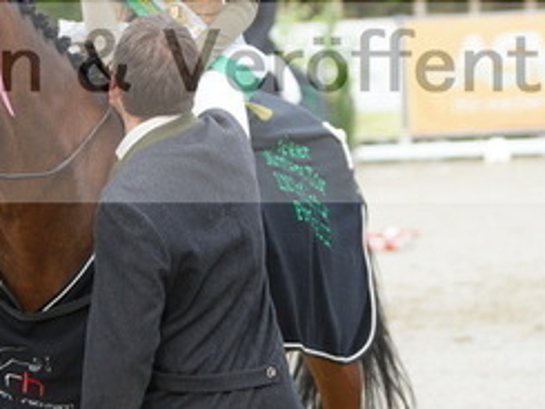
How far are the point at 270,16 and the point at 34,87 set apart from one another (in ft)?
12.7

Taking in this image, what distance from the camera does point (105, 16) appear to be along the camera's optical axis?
4.90 metres

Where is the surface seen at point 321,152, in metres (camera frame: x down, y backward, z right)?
(-0.19, -5.81, 0.18)

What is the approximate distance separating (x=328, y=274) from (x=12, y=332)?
1.55 meters

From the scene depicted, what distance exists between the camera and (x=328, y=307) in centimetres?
557

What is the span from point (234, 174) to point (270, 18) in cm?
457

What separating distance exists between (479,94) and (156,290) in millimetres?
15646

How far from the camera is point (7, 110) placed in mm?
4313

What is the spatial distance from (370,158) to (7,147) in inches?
565

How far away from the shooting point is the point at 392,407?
20.3ft

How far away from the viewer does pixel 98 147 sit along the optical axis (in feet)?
14.8

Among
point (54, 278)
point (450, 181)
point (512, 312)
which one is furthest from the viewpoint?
point (450, 181)

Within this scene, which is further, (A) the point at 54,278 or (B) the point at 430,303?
(B) the point at 430,303

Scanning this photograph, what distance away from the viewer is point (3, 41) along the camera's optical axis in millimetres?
4343

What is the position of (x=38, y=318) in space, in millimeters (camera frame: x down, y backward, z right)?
(315, -4354, -639)

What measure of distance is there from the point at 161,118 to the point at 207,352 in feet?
1.76

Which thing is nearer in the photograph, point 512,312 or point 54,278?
point 54,278

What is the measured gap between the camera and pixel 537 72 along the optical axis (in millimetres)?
18656

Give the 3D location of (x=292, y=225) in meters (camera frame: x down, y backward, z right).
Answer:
(0.07, -5.40, 0.07)

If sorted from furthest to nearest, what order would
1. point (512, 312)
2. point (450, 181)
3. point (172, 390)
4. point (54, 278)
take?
point (450, 181), point (512, 312), point (54, 278), point (172, 390)

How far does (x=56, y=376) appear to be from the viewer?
14.3ft

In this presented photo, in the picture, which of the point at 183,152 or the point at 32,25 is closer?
the point at 183,152

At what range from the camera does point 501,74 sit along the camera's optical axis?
18.7m
